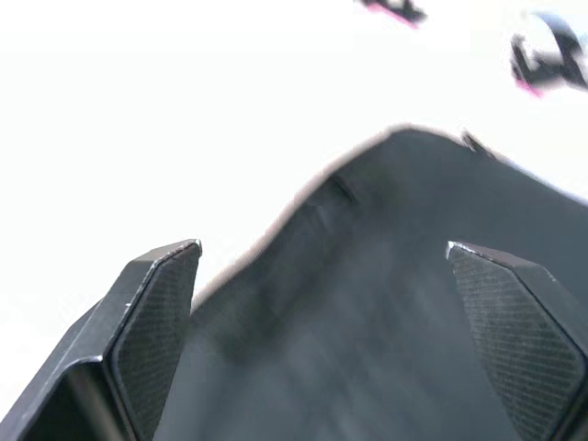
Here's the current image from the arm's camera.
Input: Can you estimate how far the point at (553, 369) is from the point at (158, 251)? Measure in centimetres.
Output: 8.3 centimetres.
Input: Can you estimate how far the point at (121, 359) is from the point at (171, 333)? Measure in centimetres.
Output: 2.1 centimetres.
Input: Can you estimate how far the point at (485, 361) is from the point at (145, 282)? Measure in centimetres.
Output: 8.0 centimetres.
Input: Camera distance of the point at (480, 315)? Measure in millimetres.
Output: 89 millimetres.
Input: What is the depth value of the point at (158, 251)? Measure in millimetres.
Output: 86 millimetres.
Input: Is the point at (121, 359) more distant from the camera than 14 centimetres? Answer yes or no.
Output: No.
